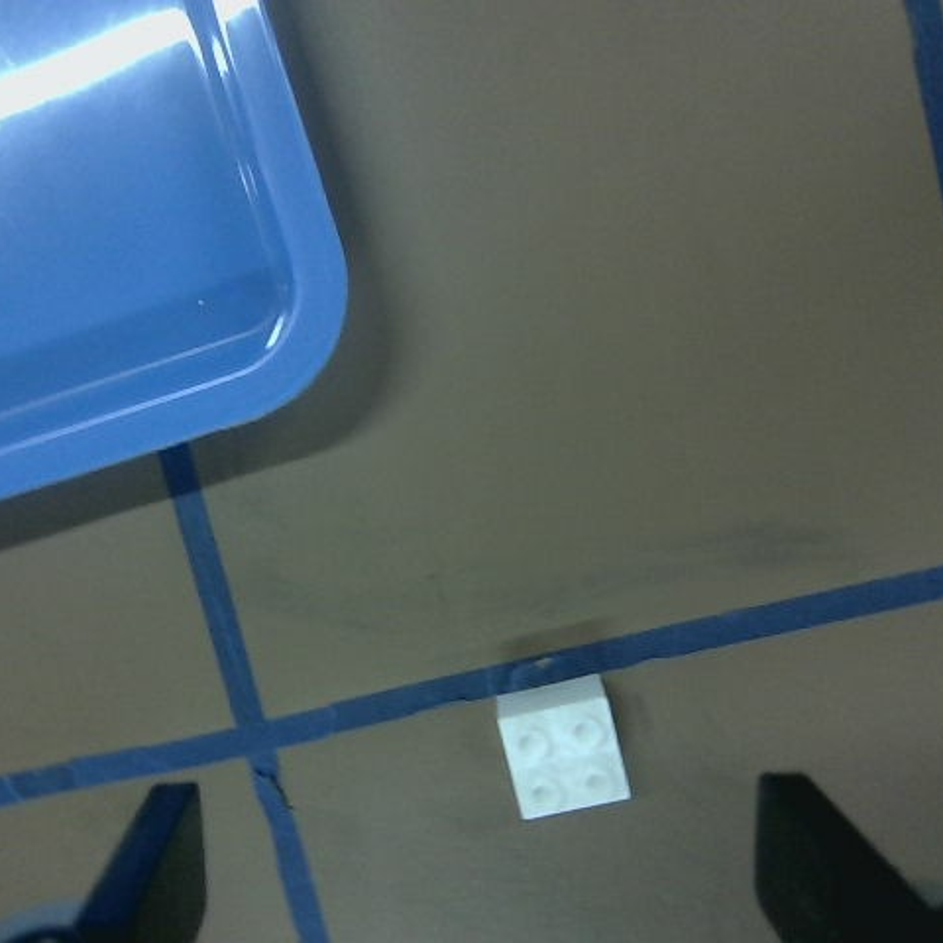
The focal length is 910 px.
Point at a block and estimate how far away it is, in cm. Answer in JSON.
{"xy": [556, 727], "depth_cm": 26.3}
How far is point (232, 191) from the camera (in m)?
0.270
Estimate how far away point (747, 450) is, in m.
0.268
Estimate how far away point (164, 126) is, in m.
0.270
